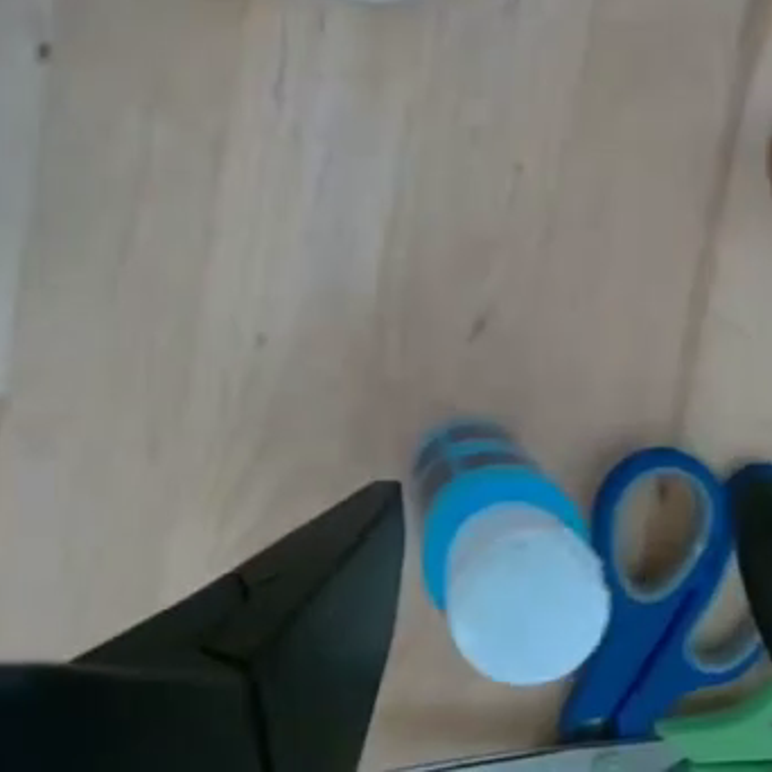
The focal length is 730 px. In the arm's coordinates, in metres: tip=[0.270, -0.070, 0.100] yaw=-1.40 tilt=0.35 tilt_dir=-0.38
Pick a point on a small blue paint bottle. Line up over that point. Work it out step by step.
Small blue paint bottle: pixel (509, 558)
Where the gripper would land: (493, 442)
Offset right in the picture ≈ -0.006 m (measured parallel to the ground, though from here the point appears right of the landing spot)
Offset up in the picture ≈ -0.012 m
Picture right, in the arm's axes = (cos(yaw), sin(yaw)) = (cos(-1.40), sin(-1.40)) = (0.170, -0.985)
Picture up, in the arm's axes = (-sin(yaw), cos(yaw)) = (0.985, 0.170)
Move = offset right × picture right + offset up × picture up = -0.006 × (0.170, -0.985) + (-0.012) × (0.985, 0.170) = (-0.013, 0.004) m
Goal = tip + move = (0.270, -0.070) + (-0.013, 0.004) = (0.257, -0.066) m
Length of the move = √((-0.013)² + 0.004²) = 0.014 m
Already lined up (within 0.02 m)? 0.014 < 0.02, so yes
